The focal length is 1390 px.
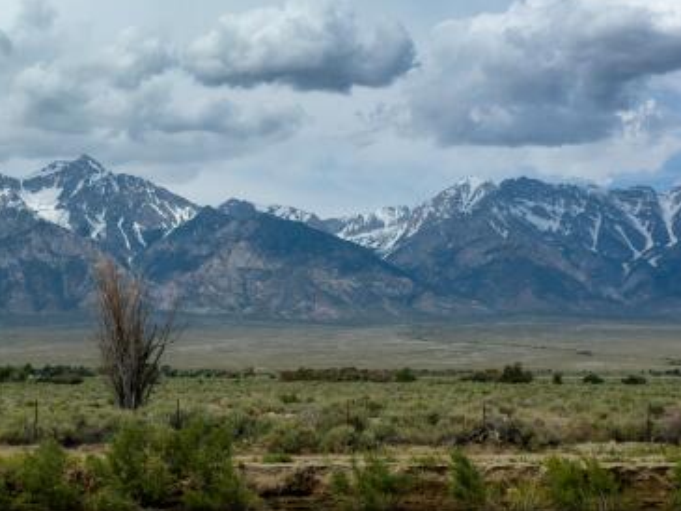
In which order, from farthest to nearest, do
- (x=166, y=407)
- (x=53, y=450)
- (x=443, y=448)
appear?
(x=166, y=407), (x=443, y=448), (x=53, y=450)

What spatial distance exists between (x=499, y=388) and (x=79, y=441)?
3333 centimetres

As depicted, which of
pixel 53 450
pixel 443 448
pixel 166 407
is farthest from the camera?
pixel 166 407

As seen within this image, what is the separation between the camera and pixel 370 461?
94.4 feet

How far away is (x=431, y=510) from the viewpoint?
27.9 meters

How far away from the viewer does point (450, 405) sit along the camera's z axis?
44538 mm

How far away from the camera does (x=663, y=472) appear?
1128 inches

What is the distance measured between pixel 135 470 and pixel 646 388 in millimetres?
45355

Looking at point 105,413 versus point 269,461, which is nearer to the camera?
point 269,461

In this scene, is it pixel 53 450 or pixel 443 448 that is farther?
pixel 443 448

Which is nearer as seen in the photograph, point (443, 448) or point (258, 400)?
point (443, 448)

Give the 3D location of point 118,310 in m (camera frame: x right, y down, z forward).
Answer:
(-7.19, 1.78, 44.62)

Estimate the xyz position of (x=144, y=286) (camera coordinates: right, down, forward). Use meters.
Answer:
(-7.01, 1.10, 49.44)

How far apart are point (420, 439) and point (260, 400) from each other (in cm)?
1455

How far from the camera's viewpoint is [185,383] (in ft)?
242

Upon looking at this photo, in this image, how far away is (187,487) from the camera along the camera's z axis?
88.6 ft

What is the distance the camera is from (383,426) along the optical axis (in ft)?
118

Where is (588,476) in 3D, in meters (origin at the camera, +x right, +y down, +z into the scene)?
(4.82, 4.34, 27.71)

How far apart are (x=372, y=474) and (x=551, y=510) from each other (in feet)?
11.6

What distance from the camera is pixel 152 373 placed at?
45296 millimetres

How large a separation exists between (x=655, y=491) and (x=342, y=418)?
11.3 metres

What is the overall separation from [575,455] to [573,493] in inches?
155

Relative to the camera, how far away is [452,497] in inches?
1105
